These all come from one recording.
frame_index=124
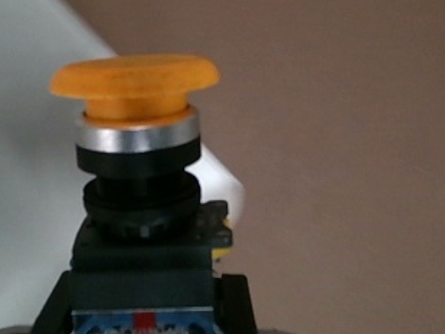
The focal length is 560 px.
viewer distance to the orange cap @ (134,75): 5.0 inches
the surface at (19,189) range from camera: 9.6 inches
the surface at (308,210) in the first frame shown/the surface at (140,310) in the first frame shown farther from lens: the surface at (308,210) in the first frame shown
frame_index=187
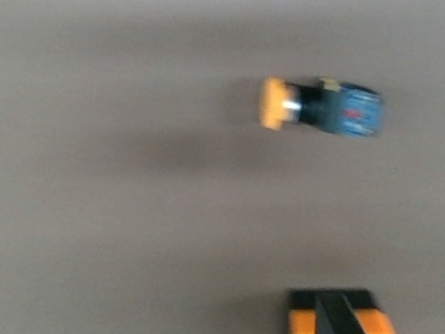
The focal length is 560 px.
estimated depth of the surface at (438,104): 16.9 inches
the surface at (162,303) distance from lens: 19.4 inches
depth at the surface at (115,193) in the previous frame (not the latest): 5.3 inches
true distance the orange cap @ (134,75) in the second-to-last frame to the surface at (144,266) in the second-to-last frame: 1.7 inches
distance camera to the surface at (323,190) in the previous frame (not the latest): 15.7 inches
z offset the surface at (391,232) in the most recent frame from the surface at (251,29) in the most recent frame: 2.4 inches
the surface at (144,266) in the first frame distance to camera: 5.1 inches
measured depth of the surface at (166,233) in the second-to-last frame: 5.3 inches
